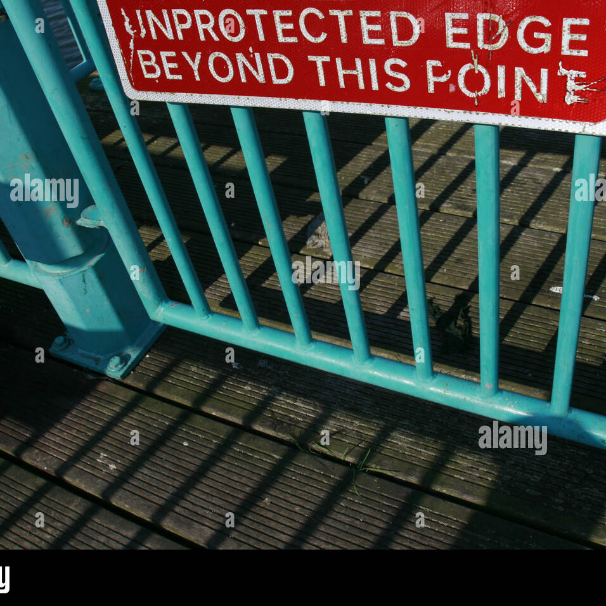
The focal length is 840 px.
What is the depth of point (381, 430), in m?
1.44
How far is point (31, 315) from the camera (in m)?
1.76
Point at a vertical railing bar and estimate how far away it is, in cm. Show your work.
Location: (573, 268)
Opposite edges: (559, 414), (589, 137)
Size in the image = sqrt((589 - 559)**2 + (414 - 137)**2) = 279 px
Physical size ~ 35.2 cm
Distance = focal length * physical size / size in the image = 840 * 35.2 / 279 = 106.0 cm
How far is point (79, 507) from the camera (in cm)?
141.0
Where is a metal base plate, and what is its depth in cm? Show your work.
Location: (111, 359)
Opposite edges: (52, 354), (161, 333)
Size in the image = sqrt((161 - 52)**2 + (354 - 333)**2) = 111 px
Physical size ~ 21.6 cm
Distance = focal length * physical size / size in the image = 840 * 21.6 / 111 = 163.5 cm
